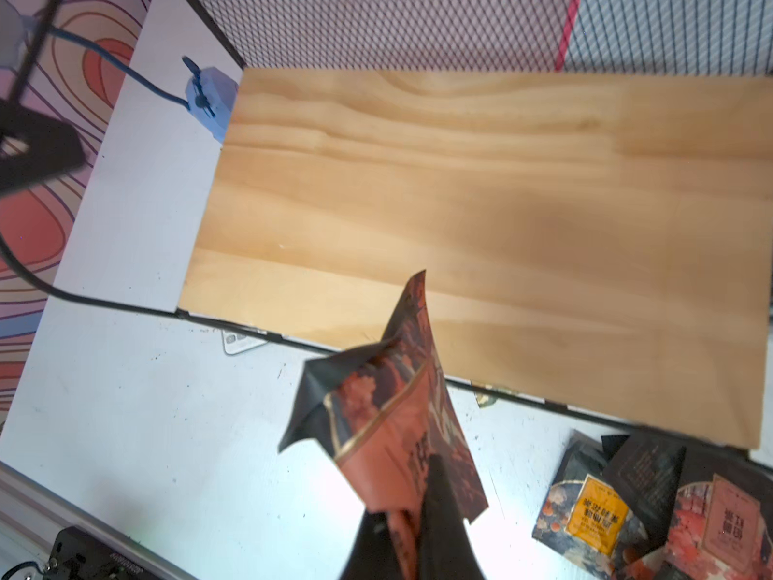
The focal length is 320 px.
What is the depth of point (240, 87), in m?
0.21
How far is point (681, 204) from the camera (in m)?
0.15
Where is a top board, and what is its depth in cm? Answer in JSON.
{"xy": [577, 198], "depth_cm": 15.7}
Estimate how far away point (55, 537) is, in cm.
37.9
